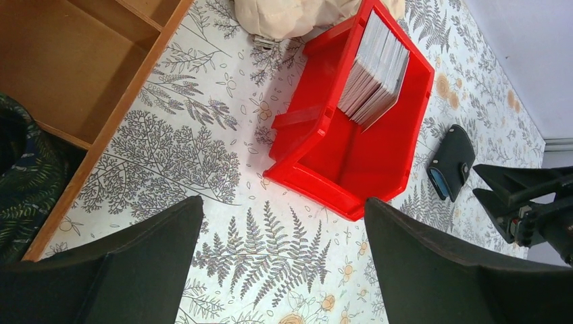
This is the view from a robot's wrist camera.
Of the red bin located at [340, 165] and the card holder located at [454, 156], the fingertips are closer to the red bin.
